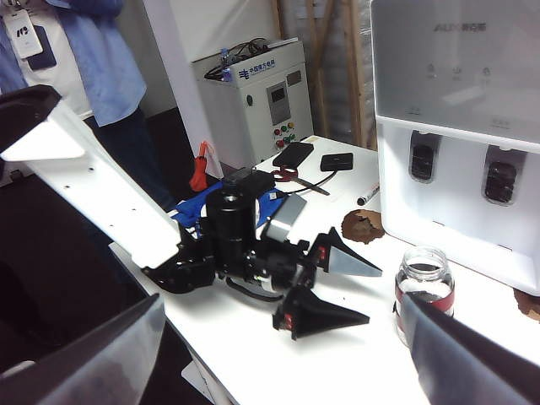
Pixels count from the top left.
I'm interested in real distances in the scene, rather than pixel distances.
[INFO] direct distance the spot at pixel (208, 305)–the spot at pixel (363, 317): 277mm
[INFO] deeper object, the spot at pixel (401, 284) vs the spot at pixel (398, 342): the spot at pixel (398, 342)
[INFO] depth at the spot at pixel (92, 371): 74mm
